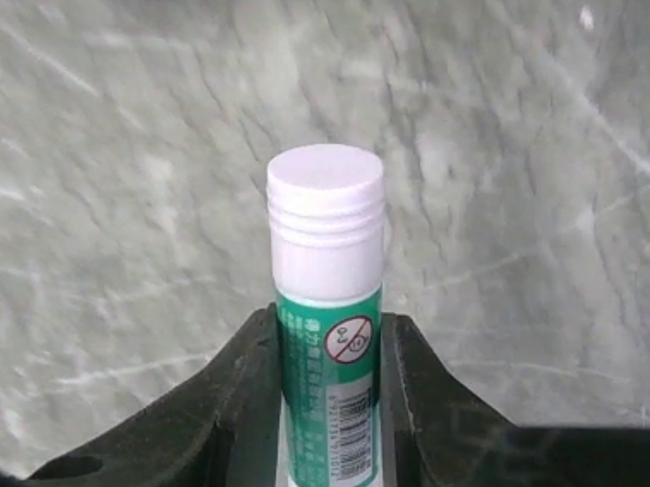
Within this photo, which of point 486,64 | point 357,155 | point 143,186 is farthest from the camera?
point 143,186

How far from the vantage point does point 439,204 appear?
0.655ft

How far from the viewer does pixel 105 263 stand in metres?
0.224

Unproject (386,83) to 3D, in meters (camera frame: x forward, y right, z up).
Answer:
(0.194, 0.016, 0.042)

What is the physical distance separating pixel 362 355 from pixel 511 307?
83 millimetres

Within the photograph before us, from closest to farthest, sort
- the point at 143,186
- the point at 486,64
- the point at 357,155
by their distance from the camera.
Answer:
1. the point at 357,155
2. the point at 486,64
3. the point at 143,186

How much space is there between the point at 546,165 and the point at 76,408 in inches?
6.38

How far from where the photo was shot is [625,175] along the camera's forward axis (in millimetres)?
188

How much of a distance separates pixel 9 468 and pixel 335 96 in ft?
0.545

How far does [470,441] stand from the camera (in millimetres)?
81

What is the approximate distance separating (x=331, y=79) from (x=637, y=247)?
9.2cm

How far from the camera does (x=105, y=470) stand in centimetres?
7.4

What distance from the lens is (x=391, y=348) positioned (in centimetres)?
12.2

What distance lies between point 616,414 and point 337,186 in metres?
0.132

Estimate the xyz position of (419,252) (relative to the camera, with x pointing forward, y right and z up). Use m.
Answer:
(0.204, 0.026, -0.003)

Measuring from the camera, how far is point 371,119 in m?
0.197

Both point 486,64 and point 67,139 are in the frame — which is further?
point 67,139

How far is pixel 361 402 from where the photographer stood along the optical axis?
138 millimetres

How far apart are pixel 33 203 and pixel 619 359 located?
0.174 meters

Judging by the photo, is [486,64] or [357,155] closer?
[357,155]

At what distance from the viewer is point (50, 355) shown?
23.7cm

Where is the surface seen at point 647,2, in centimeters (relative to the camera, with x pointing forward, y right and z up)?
(17.6, 7.9, 5.9)

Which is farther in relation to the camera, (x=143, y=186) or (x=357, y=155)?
(x=143, y=186)
